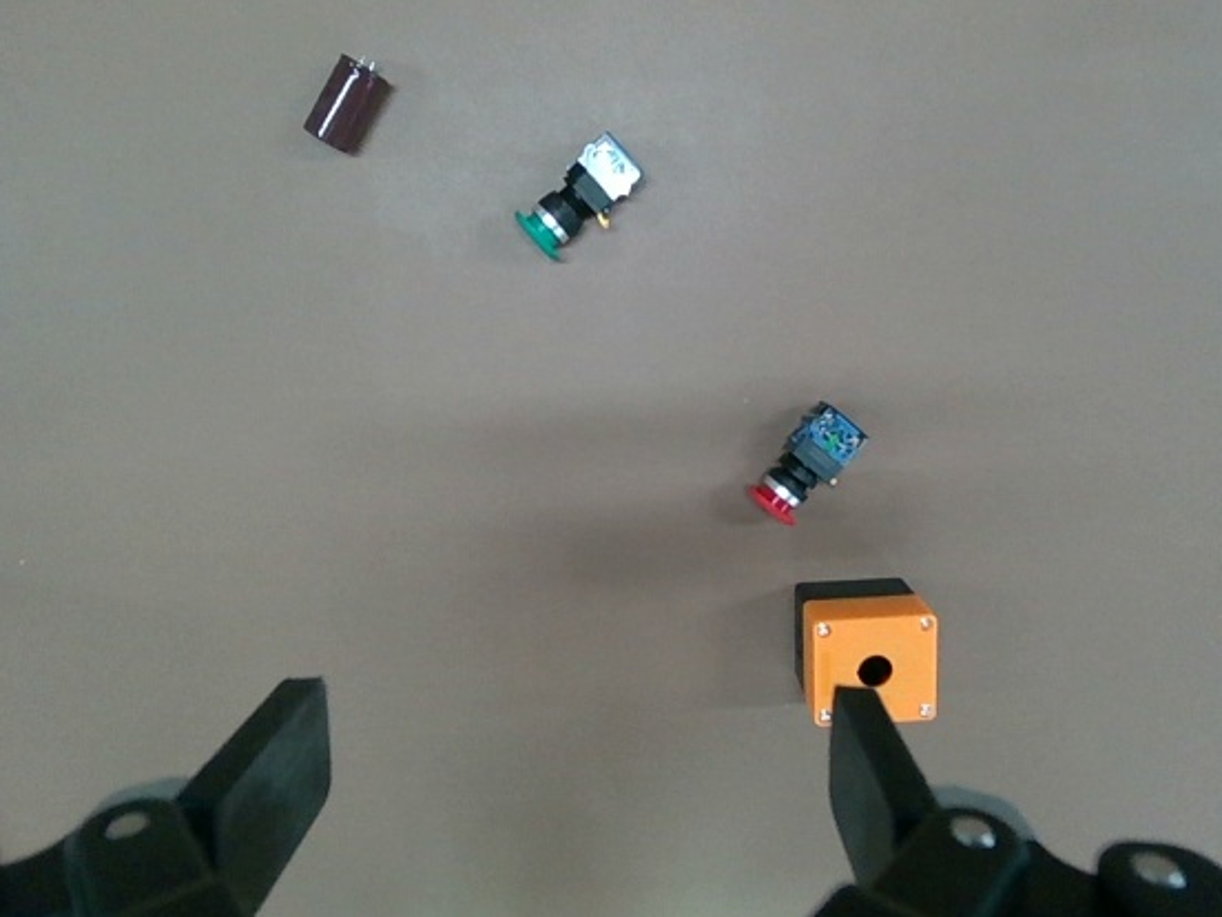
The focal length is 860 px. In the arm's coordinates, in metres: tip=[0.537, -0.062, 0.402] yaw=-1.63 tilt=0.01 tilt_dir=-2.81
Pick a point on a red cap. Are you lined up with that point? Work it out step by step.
Red cap: pixel (767, 499)
Going straight down, the gripper lands at: (617, 403)
Error right in the picture ≈ 0.096 m
Error up in the picture ≈ -0.061 m
Picture right, in the arm's axes = (cos(yaw), sin(yaw)) = (cos(-1.63), sin(-1.63)) = (-0.059, -0.998)
Picture up, in the arm's axes = (-sin(yaw), cos(yaw)) = (0.998, -0.059)
Move = error right × picture right + error up × picture up = 0.096 × (-0.059, -0.998) + (-0.061) × (0.998, -0.059) = (-0.067, -0.092) m
Goal = tip + move = (0.537, -0.062) + (-0.067, -0.092) = (0.470, -0.154) m
Distance to move = √((-0.067)² + (-0.092)²) = 0.114 m
Lined up (within 0.02 m)? 0.114 ≥ 0.02, so no
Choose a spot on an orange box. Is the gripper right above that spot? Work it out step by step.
Orange box: pixel (866, 632)
Going straight down, the gripper lands at: (617, 403)
Error right in the picture ≈ 0.153 m
Error up in the picture ≈ -0.138 m
Picture right, in the arm's axes = (cos(yaw), sin(yaw)) = (cos(-1.63), sin(-1.63)) = (-0.059, -0.998)
Picture up, in the arm's axes = (-sin(yaw), cos(yaw)) = (0.998, -0.059)
Move = error right × picture right + error up × picture up = 0.153 × (-0.059, -0.998) + (-0.138) × (0.998, -0.059) = (-0.147, -0.145) m
Goal = tip + move = (0.537, -0.062) + (-0.147, -0.145) = (0.390, -0.207) m
Distance to move = √((-0.147)² + (-0.145)²) = 0.206 m
Lined up (within 0.02 m)? 0.206 ≥ 0.02, so no
